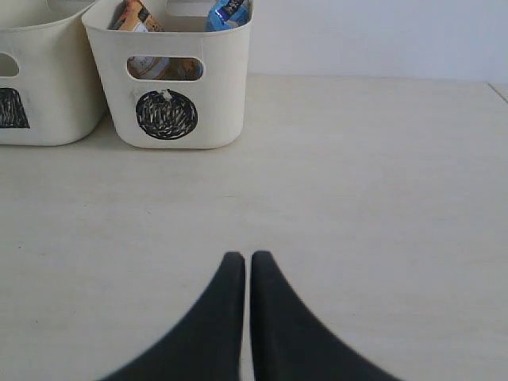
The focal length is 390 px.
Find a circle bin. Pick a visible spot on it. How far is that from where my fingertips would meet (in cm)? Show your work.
Where the fingertips would meet: pixel (250, 277), depth ≈ 12.0 cm
Circle bin: pixel (210, 102), depth ≈ 42.8 cm
Ahead = object depth − fingertip depth = 42.8 − 12.0 = 30.8 cm
Right of the fingertips ≈ -4.5 cm
Down from the fingertips ≈ -11.0 cm
Total distance = √(ahead² + right² + down²) = √(30.8² + (-4.5)² + (-11.0)²) = 33.0 cm
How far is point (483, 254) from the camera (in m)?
0.347
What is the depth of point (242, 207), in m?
0.391
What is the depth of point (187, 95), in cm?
42.0
